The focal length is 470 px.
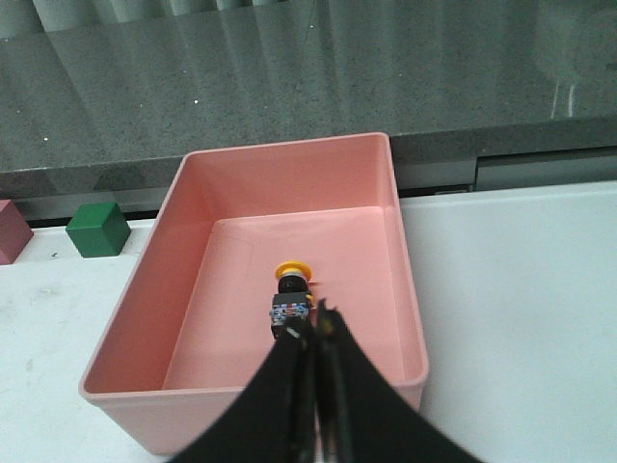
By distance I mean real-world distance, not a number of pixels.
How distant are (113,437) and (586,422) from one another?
0.387m

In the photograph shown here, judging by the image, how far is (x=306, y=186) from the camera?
0.579 metres

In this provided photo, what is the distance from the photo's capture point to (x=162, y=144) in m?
0.609

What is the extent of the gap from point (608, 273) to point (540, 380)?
150 mm

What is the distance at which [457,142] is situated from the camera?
0.554 meters

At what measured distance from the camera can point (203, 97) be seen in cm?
69.9

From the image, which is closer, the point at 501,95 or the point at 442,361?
the point at 442,361

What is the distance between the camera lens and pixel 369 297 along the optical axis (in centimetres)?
48.5

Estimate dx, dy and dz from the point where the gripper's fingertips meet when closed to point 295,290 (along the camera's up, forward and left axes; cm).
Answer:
(-3.8, 35.2, 1.3)

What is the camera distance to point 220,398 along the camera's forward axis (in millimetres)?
324

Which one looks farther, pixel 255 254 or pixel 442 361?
pixel 255 254

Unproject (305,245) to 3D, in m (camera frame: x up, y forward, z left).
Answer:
(-0.030, 0.559, 0.000)

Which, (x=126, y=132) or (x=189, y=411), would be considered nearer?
(x=189, y=411)

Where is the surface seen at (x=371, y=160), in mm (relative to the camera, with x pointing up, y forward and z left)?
(69, 552, -77)

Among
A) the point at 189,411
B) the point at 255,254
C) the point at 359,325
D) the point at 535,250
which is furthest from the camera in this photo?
the point at 255,254

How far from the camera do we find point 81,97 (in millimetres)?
752

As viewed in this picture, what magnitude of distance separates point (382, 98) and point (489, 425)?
0.412 metres

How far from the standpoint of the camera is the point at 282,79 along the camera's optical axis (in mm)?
721

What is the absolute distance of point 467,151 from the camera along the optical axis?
561mm

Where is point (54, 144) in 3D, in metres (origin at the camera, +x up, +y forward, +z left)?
(0.103, 0.646, 0.339)

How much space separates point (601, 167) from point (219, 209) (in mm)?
468

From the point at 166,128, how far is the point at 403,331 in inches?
16.38

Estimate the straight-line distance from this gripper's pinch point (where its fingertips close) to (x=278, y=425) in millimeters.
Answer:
47

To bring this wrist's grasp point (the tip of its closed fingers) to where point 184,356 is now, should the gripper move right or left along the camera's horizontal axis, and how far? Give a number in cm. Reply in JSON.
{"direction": "left", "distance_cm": 12.1}

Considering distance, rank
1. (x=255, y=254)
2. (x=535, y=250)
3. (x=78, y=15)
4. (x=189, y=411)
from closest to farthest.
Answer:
(x=189, y=411)
(x=535, y=250)
(x=255, y=254)
(x=78, y=15)

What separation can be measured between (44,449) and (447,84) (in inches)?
23.78

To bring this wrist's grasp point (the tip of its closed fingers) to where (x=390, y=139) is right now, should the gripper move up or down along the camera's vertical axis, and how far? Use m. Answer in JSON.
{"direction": "up", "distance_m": 0.127}
